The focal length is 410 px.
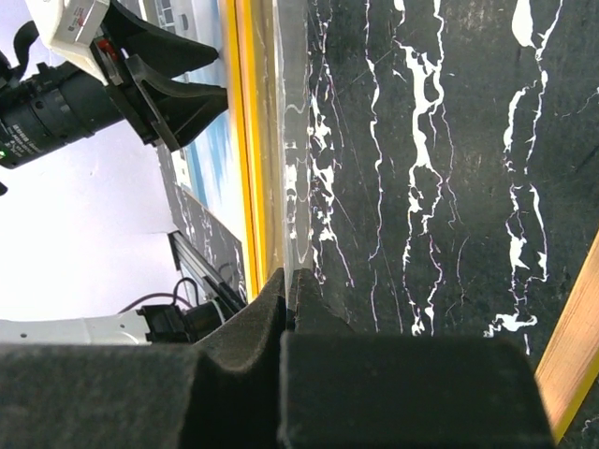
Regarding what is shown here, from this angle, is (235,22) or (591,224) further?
(235,22)

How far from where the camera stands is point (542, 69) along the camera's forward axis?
6.06 inches

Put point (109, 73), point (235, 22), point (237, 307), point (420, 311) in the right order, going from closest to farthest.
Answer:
point (420, 311) < point (109, 73) < point (235, 22) < point (237, 307)

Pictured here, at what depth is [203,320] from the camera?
2.153 ft

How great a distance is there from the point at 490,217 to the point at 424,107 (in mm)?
66

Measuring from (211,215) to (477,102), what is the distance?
1.563ft

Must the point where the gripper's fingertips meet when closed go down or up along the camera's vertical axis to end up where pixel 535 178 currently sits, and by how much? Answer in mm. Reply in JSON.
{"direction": "up", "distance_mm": 39}

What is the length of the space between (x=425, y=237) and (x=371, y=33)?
0.12 metres

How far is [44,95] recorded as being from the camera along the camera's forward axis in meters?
0.32

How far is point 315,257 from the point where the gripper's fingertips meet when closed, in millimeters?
212

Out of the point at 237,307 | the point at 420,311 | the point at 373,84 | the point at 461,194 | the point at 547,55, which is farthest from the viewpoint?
the point at 237,307

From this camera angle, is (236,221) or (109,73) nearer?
(109,73)

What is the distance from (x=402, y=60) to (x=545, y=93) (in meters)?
0.08

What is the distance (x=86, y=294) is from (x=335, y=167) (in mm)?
792

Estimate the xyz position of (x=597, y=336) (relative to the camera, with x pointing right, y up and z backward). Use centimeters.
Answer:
(12.0, -4.5, -15.7)

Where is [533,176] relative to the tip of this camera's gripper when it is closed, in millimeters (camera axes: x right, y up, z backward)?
(103, 40, -20)

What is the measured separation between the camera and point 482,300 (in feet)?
0.69

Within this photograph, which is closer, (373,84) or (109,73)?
(373,84)

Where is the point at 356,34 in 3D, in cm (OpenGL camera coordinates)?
(3.3, 11.2, -23.8)

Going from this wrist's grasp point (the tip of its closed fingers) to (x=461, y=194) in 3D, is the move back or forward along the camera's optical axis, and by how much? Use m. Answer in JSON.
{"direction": "forward", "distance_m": 0.055}

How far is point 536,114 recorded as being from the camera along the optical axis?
0.16 meters

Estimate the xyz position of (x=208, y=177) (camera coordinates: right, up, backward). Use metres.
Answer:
(-0.123, 0.064, -0.553)

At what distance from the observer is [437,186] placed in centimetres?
21.6

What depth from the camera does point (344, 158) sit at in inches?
11.11

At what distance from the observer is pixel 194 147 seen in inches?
22.53

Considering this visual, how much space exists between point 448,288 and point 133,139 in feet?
2.52

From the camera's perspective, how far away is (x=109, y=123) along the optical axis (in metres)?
0.35
